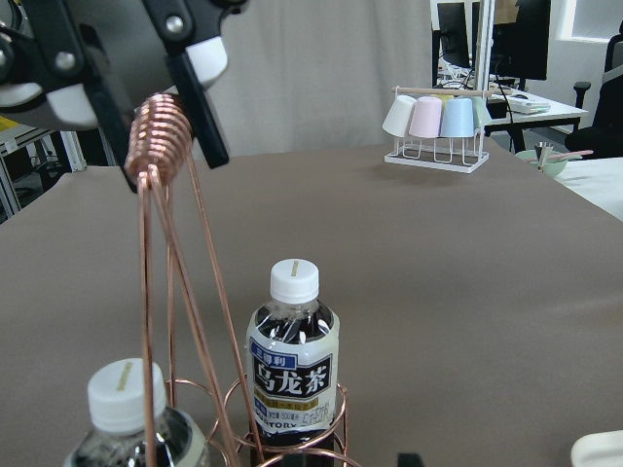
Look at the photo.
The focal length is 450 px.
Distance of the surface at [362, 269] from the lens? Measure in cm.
69.3 cm
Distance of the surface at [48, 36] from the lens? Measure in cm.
13.7 cm
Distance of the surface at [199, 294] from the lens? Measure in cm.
66.7 cm
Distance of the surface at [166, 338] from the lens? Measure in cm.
57.8 cm
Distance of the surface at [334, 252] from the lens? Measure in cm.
74.8 cm
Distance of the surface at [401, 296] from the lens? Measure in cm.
62.1 cm
